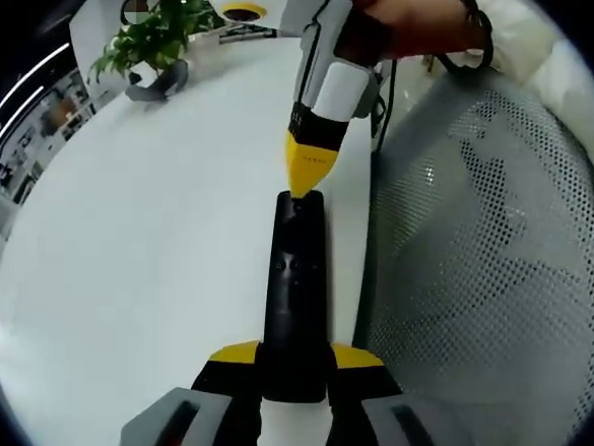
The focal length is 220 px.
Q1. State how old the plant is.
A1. Can't tell from the photo.

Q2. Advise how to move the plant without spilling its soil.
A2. Keep it upright and move slowly.

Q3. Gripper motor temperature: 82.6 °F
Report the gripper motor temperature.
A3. The gripper motor temperature is 82.6 °F.

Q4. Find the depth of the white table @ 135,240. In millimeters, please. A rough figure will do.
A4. 171 mm.

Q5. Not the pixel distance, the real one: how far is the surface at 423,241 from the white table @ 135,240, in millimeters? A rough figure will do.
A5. 256 mm.

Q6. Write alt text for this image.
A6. Yellow-tipped grippers surround a long black object on a white table, with a leafy plant in the background.

